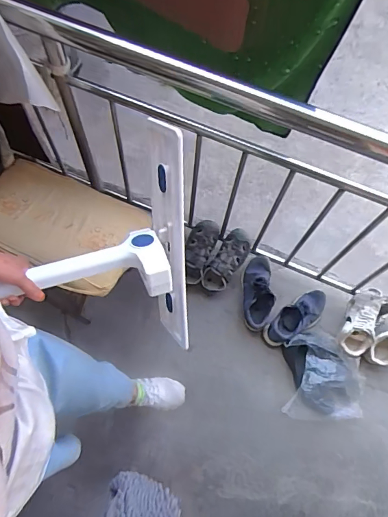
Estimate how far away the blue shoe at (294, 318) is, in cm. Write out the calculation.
Opposite edges: (262, 338), (325, 297)
True size across the line of sight ≈ 28.2 cm
Apparent size = √((325 - 262)² + (338 - 297)²) = 75 px
Focal length ≈ 420 px
Depth = focal length × true size / apparent size = 420 × 28.2 / 75 = 157.9 cm
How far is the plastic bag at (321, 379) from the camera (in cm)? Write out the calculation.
Opposite edges: (316, 328), (316, 419)
True size across the line of sight ≈ 32.4 cm
Apparent size = 419 - 328 = 91 px
Depth = focal length × true size / apparent size = 420 × 32.4 / 91 = 149.5 cm
